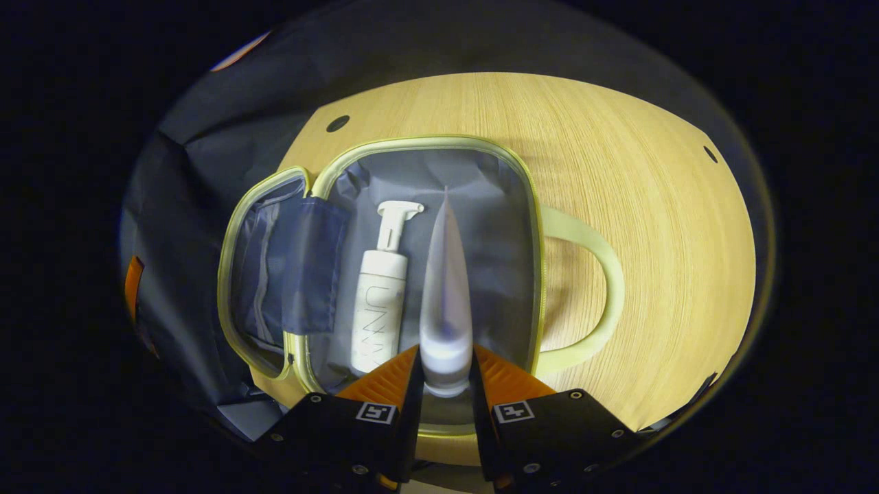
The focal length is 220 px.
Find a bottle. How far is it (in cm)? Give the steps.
Location: (382, 266)
Edges: (358, 282), (404, 291)
Size in pixels = √((404 - 358)² + (291 - 282)²) = 47 px
Actual size ≈ 4.2 cm
Depth = focal length · actual size / size in pixels = 220 · 4.2 / 47 = 19.7 cm
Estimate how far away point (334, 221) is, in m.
0.213
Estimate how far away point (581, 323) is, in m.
0.181
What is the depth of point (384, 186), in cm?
23.3
